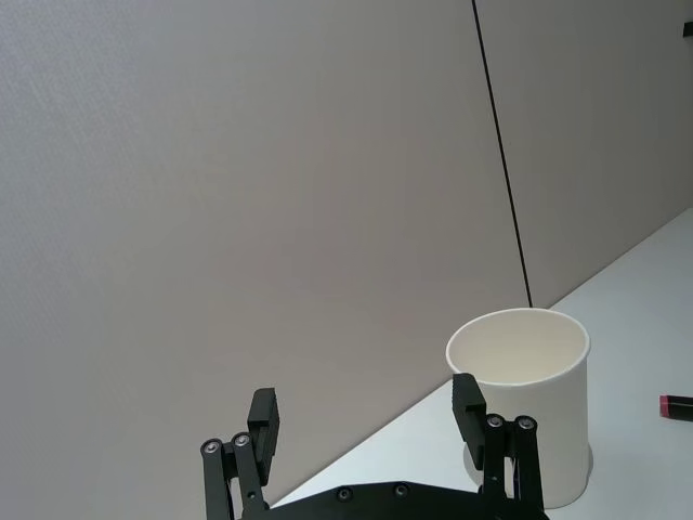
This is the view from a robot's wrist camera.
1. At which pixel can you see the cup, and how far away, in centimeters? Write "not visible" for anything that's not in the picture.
520,402, 24 cm
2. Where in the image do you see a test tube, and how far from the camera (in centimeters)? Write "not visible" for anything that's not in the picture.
not visible
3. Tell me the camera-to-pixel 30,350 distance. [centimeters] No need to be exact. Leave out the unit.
26
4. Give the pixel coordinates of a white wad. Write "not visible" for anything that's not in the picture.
not visible
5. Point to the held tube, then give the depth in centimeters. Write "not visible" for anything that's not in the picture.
not visible
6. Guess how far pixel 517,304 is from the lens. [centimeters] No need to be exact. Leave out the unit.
47
